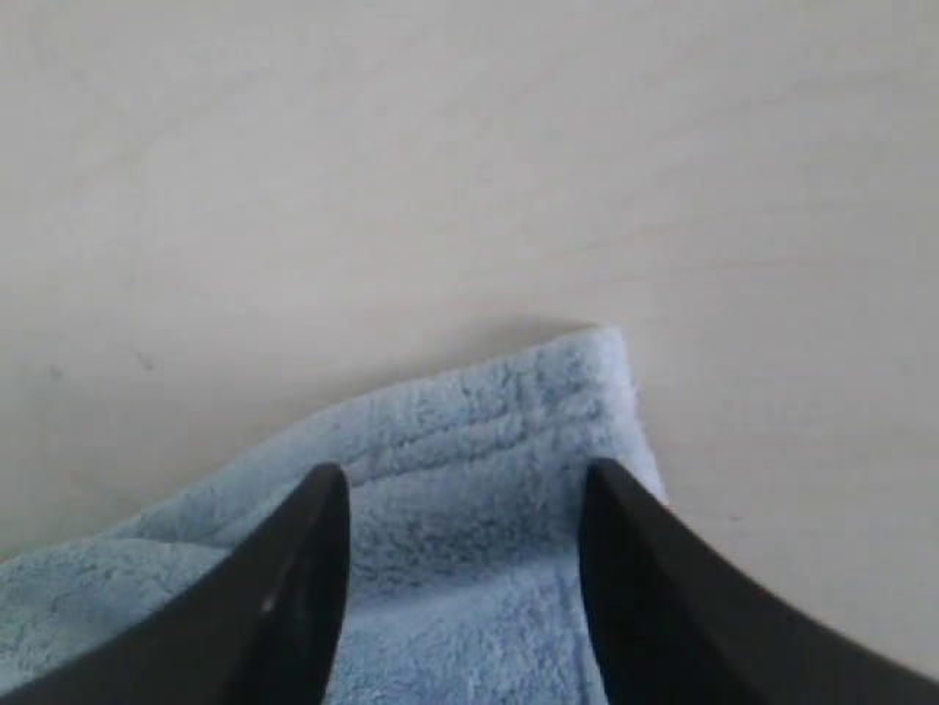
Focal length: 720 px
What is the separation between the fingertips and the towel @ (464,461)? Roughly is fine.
roughly 0.02 meters
